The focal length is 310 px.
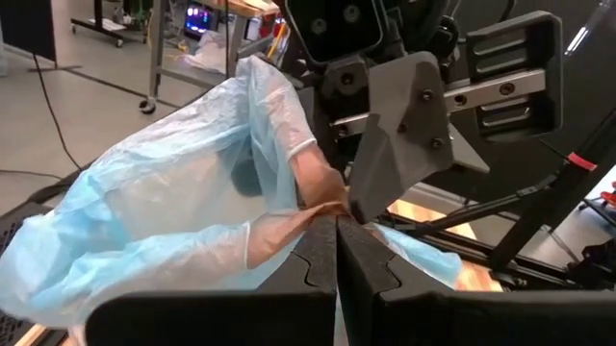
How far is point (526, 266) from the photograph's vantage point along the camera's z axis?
77.5 centimetres

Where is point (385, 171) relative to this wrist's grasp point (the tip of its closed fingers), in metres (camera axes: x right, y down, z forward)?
(0.018, -0.021, 0.009)

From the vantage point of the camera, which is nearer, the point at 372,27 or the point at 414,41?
the point at 372,27

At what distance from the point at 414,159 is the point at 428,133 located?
0.049ft

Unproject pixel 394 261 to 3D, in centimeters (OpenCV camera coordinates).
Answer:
(1.9, 1.9, 7.0)

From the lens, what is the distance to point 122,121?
7.902 feet

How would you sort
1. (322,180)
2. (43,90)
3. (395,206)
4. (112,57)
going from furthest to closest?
(112,57) → (43,90) → (395,206) → (322,180)

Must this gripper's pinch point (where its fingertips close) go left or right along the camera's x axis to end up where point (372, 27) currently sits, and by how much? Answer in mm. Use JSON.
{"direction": "right", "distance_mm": 23}

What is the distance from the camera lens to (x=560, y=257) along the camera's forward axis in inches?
90.00

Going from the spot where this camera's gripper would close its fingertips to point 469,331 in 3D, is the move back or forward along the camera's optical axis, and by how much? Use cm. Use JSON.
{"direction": "back", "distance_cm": 7.3}

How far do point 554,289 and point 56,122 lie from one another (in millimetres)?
2802

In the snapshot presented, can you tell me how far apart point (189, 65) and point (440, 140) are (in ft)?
9.793

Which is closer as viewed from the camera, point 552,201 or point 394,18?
point 394,18

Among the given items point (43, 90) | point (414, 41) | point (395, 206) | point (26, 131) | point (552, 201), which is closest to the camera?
point (414, 41)

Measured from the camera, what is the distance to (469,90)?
15.1 centimetres

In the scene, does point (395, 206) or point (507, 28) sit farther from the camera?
point (395, 206)

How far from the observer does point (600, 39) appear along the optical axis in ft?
5.216

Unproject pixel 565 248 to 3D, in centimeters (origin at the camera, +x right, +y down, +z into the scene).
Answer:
(199.8, 56.6, 241.5)

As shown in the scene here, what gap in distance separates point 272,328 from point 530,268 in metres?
0.954

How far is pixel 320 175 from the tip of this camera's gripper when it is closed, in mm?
25

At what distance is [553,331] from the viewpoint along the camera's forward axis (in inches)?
1.43

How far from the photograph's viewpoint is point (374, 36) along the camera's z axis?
6.64 inches

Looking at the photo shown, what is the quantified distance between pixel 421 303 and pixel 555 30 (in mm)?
148

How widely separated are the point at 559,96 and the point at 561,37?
0.084 ft

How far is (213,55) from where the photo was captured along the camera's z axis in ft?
8.999

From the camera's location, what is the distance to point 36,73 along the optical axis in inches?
103.72

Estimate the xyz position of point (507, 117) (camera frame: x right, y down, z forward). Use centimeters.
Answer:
(10.2, -3.0, 16.0)
